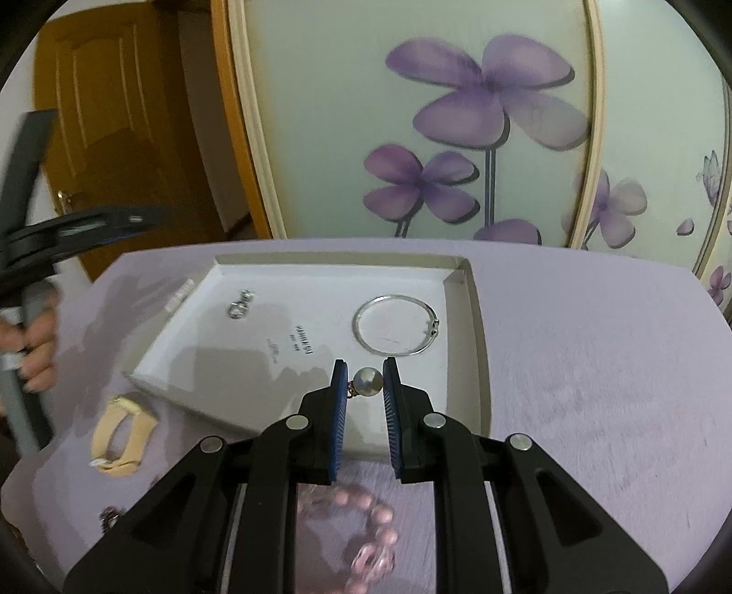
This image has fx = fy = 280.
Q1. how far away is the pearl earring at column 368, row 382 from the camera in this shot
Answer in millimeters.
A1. Somewhere near 125 millimeters.

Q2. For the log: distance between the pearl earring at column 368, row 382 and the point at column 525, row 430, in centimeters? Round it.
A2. Approximately 12 centimeters.

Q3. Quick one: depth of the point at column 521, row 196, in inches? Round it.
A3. About 23 inches from the camera.

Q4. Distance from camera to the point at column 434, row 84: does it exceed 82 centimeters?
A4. no

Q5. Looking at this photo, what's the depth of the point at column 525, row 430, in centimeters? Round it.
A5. Somewhere near 15 centimeters.

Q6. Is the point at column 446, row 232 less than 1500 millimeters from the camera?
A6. yes

